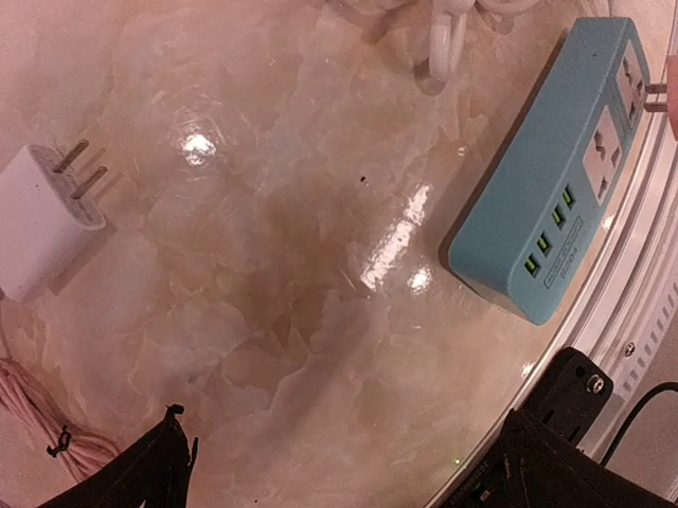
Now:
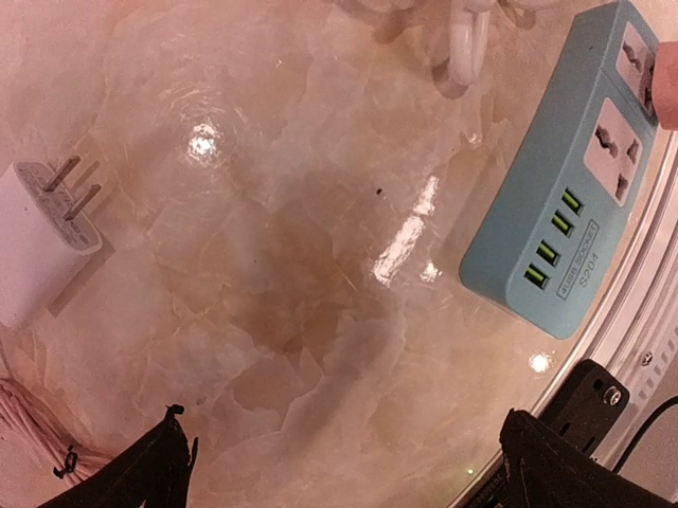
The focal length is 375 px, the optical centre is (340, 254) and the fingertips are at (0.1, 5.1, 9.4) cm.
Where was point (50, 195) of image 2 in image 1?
[59, 176]
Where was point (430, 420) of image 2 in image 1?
[415, 403]
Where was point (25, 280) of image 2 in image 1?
[32, 254]
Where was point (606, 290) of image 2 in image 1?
[584, 280]
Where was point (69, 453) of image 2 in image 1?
[63, 432]
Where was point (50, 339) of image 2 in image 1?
[50, 317]
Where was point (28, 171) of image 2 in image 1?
[40, 153]
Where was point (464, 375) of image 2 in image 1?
[447, 358]
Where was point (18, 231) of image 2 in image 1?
[29, 207]
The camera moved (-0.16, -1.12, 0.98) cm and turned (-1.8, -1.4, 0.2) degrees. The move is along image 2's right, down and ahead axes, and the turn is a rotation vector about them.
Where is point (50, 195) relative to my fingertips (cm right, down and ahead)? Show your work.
In image 1: (59, 176)
Lens distortion: too large to triangulate
Estimated depth ≈ 9.6 cm
Right of the camera ≈ -9.5 cm
Down from the camera ≈ -2.0 cm
From the fingertips = (right, down, depth) - fingertips = (-9.5, -2.0, 9.6) - (0.1, 5.1, 9.4) = (-9.6, -7.1, 0.2) cm
Between the fingers? no
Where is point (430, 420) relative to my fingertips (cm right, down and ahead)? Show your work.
In image 1: (415, 403)
Lens distortion: too large to triangulate
Estimated depth ≈ 15.9 cm
Right of the camera ≈ 4.2 cm
Down from the camera ≈ 7.7 cm
From the fingertips = (right, down, depth) - fingertips = (4.2, 7.7, 15.9) - (0.1, 5.1, 9.4) = (4.1, 2.6, 6.5) cm
Between the fingers? no
